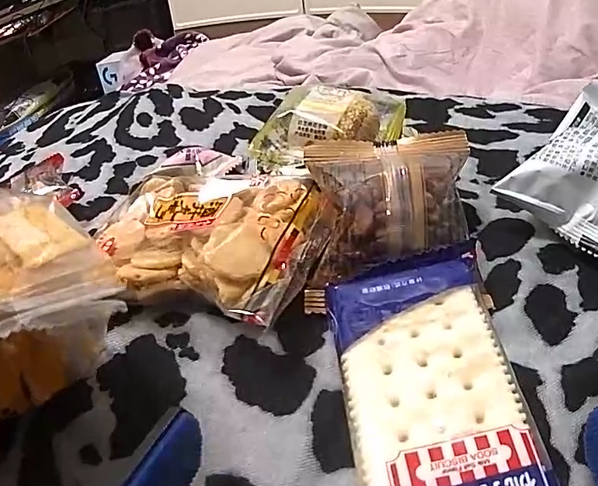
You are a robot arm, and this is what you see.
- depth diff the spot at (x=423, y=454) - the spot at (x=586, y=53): -18 inches
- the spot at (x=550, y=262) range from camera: 7 inches
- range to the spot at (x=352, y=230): 7 inches
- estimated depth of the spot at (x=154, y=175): 9 inches
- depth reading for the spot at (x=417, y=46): 29 inches
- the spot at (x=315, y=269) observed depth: 7 inches
